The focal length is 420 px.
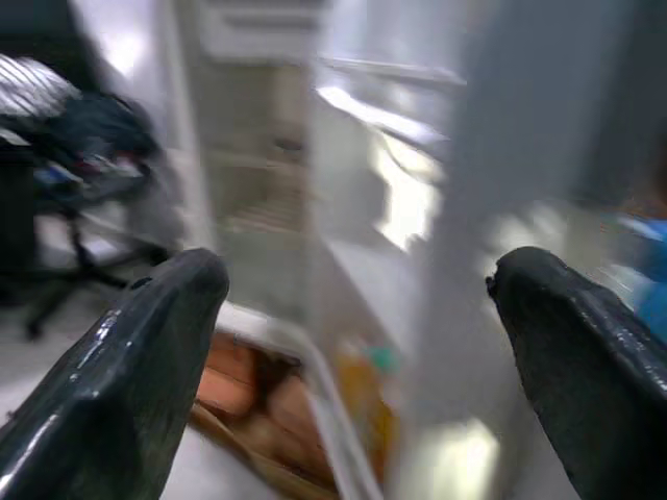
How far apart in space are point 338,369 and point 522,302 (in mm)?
567

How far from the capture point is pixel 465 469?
345mm

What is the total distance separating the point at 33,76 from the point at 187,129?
725mm

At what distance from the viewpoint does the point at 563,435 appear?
0.249 feet

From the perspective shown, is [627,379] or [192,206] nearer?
[627,379]

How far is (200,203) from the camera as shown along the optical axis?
3.158 feet

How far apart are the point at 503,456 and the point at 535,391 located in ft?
0.968

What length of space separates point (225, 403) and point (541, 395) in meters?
0.998

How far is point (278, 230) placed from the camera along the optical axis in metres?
0.893

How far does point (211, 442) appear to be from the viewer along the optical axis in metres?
0.951

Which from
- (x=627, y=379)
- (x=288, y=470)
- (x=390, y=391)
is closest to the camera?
(x=627, y=379)

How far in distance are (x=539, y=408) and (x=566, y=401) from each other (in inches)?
0.42

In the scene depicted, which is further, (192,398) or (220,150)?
(220,150)

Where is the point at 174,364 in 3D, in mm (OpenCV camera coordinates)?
(-28, 21, 73)

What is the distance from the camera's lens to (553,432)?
0.078 meters

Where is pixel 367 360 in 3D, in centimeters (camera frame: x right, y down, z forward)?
(4.6, 15.9, 57.5)

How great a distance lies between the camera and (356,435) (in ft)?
1.777

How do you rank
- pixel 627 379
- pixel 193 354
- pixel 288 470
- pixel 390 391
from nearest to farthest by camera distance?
1. pixel 627 379
2. pixel 193 354
3. pixel 390 391
4. pixel 288 470

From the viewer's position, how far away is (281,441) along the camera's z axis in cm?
86.4

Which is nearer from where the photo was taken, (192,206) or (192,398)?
(192,398)

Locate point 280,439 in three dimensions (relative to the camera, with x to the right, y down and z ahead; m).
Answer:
(-0.108, 0.399, 0.863)

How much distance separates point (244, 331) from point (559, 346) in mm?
912

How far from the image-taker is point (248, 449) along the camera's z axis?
895 millimetres
